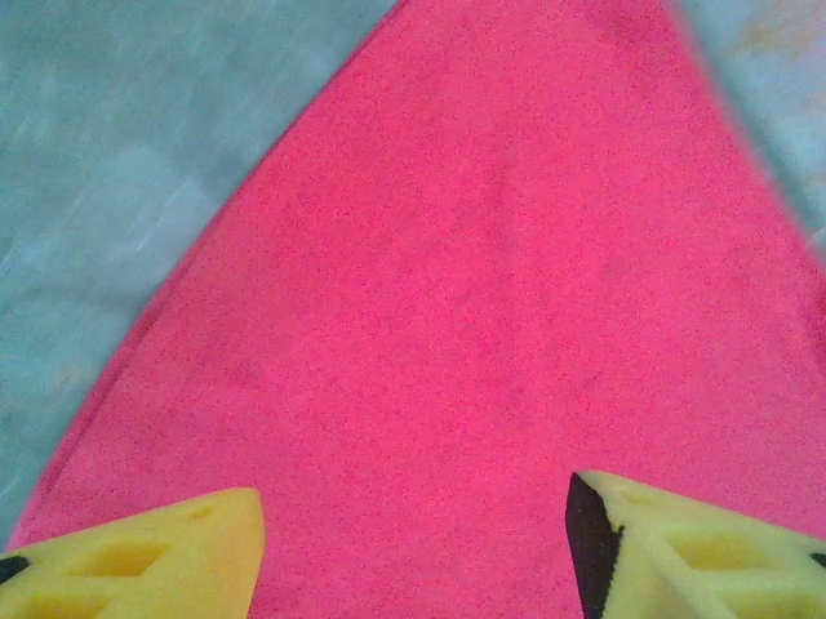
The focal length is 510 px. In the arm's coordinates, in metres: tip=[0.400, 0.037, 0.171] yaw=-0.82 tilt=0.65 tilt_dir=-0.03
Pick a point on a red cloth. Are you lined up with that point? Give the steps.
Red cloth: pixel (491, 284)
Where the gripper would land, going straight down: (254, 386)
Gap right in the picture ≈ 0.132 m
Gap up in the picture ≈ 0.048 m
Picture right, in the arm's axes = (cos(yaw), sin(yaw)) = (cos(-0.82), sin(-0.82)) = (0.682, -0.731)
Picture up, in the arm's axes = (-sin(yaw), cos(yaw)) = (0.731, 0.682)
Move = gap right · picture right + gap up · picture up = 0.132 · (0.682, -0.731) + 0.048 · (0.731, 0.682) = (0.125, -0.064) m
Goal = tip + move = (0.400, 0.037) + (0.125, -0.064) = (0.525, -0.027) m
Length of the move = √(0.125² + (-0.064)²) = 0.140 m
Lined up (within 0.02 m)? 0.140 ≥ 0.02, so no
